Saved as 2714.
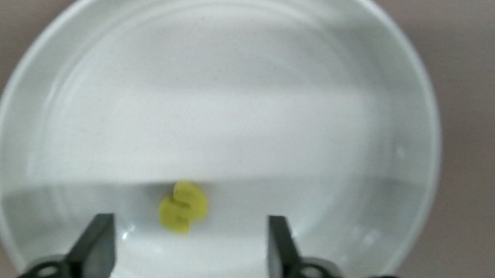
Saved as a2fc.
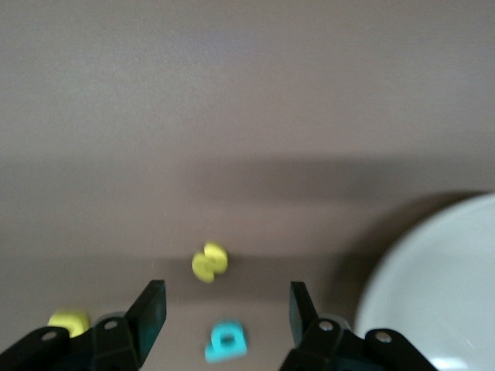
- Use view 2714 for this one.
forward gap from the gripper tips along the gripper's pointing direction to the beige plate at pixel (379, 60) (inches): 0.8
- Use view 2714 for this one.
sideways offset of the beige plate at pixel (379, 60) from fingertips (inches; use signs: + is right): 3.3
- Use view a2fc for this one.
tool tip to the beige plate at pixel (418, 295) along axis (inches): 1.6
